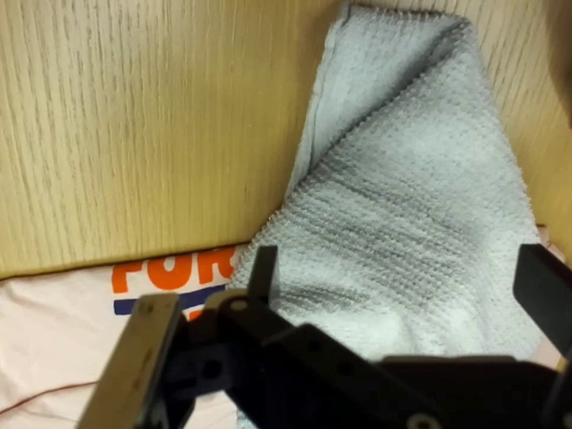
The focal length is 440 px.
the towel at 411,190 z-depth: 24 centimeters
true distance the worktop at 90,137 to the towel at 411,190: 18 centimeters
depth to the worktop at 90,137: 25 centimeters
the point at 209,161 depth from viewpoint: 26 centimeters
the point at 444,94 observed depth: 22 centimeters
